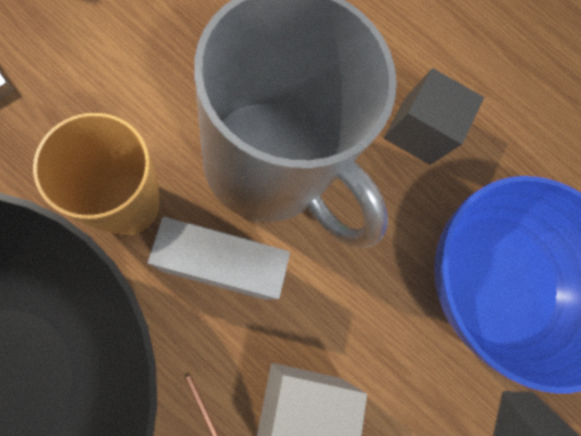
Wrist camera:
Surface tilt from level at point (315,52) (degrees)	90
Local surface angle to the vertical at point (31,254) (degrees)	40
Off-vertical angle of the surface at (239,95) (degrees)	0
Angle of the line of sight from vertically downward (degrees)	16
